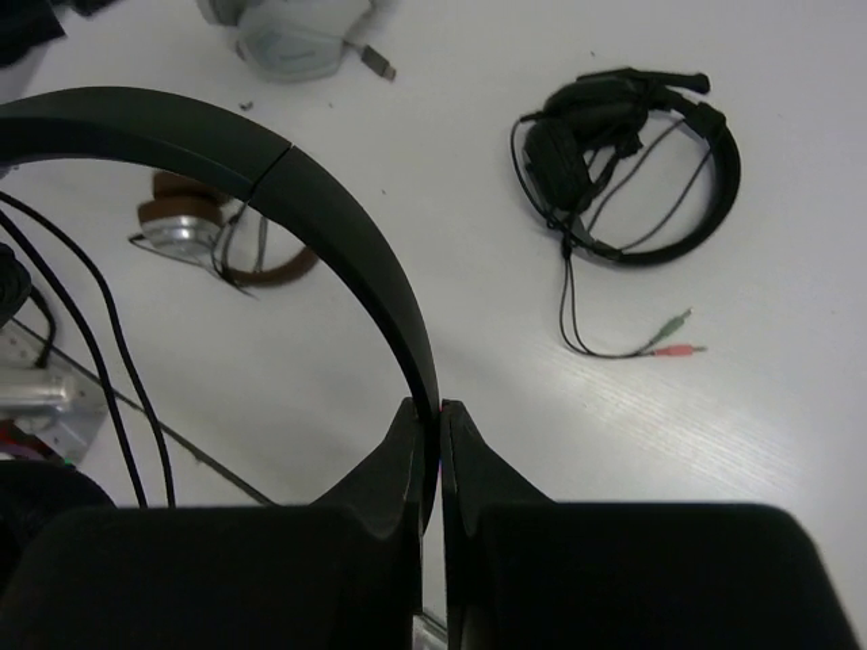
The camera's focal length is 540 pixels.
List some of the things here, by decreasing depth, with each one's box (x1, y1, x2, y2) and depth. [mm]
brown headphones: [130, 171, 318, 287]; 538 mm
white device with cable: [196, 0, 394, 81]; 524 mm
black headset: [0, 88, 440, 521]; 94 mm

